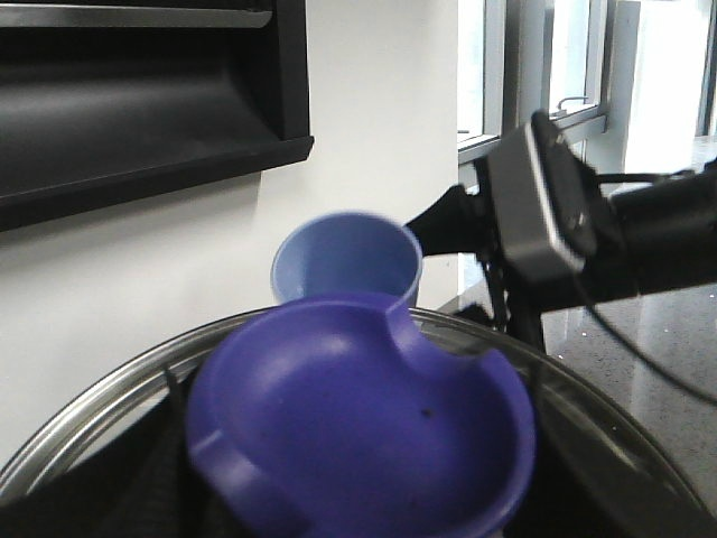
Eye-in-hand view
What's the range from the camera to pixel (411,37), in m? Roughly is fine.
0.71m
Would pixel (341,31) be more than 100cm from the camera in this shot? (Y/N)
N
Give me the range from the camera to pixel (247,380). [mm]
110mm
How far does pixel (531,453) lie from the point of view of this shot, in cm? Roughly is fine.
9cm
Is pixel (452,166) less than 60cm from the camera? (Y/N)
N
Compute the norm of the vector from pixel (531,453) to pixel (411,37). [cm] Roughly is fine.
69cm
